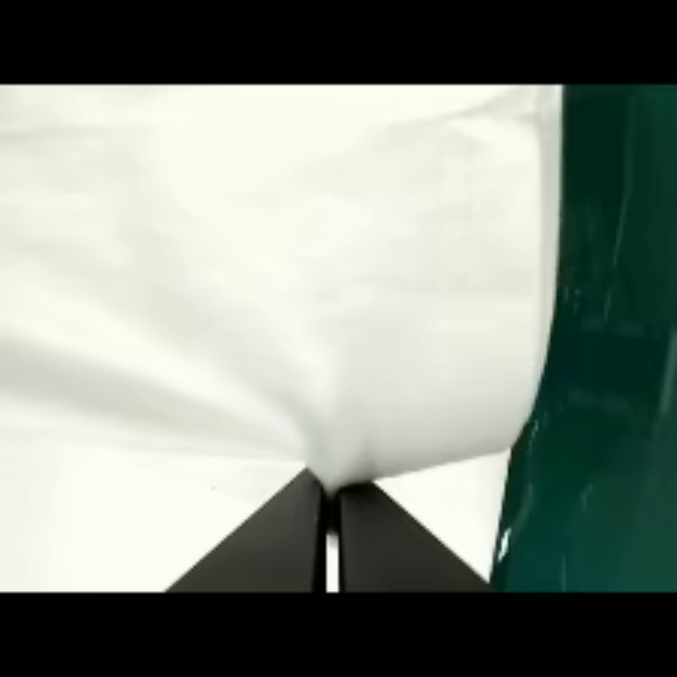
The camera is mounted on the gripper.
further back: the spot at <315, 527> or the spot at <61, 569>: The spot at <61, 569>
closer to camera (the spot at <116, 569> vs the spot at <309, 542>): The spot at <309, 542>
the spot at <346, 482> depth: 15.3 centimetres
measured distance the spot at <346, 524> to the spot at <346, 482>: 1.6 centimetres
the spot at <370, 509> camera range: 13.7 centimetres
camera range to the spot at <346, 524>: 13.9 centimetres
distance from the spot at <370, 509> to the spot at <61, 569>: 21.6 centimetres
